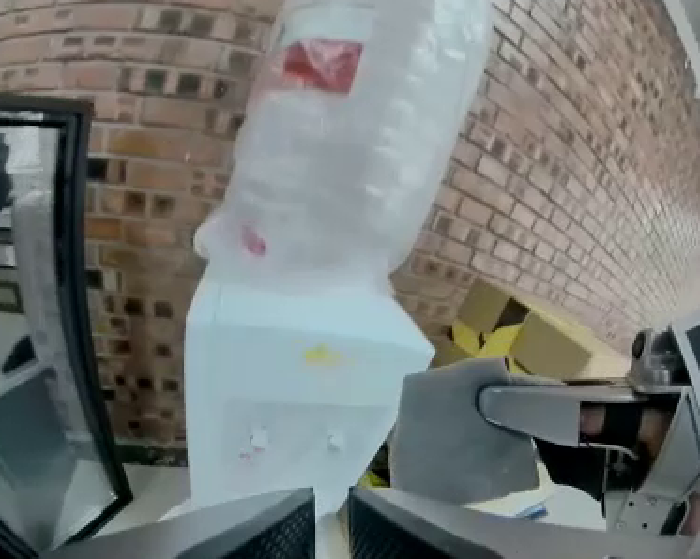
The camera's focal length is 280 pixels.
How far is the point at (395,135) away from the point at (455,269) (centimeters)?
~59 centimeters

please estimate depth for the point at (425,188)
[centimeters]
Somewhere near 39 centimeters.

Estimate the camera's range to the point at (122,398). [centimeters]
Close to 61 centimeters.

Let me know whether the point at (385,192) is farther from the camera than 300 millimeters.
yes

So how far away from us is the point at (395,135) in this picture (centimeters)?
About 33 centimeters.

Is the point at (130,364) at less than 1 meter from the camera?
yes

